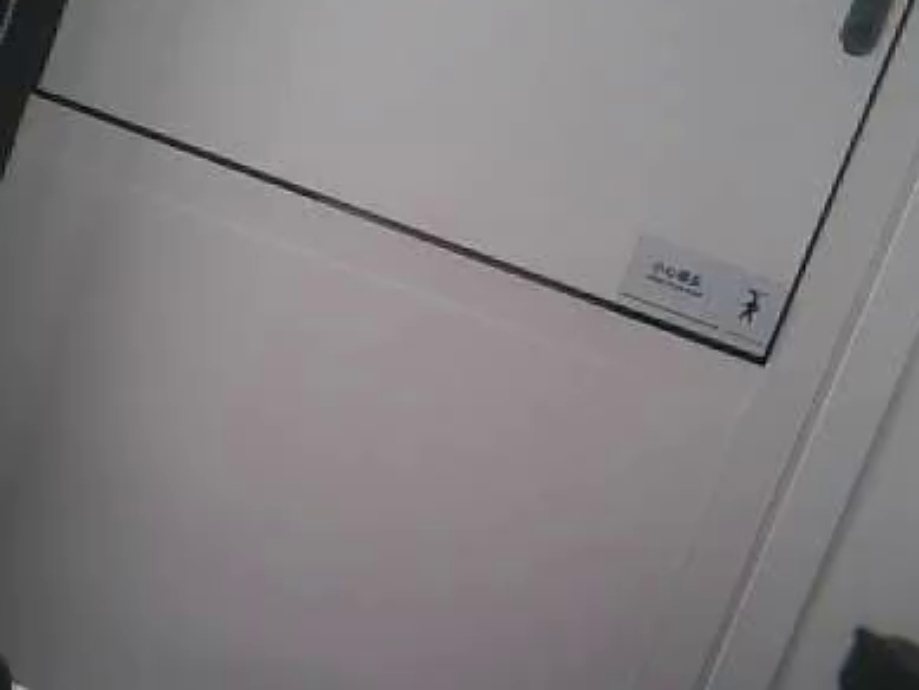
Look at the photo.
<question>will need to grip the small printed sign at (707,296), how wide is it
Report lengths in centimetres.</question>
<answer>about 6.2 centimetres</answer>
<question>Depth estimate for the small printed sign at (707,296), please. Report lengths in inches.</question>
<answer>about 39.4 inches</answer>
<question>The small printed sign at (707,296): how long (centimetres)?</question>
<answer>about 13.3 centimetres</answer>
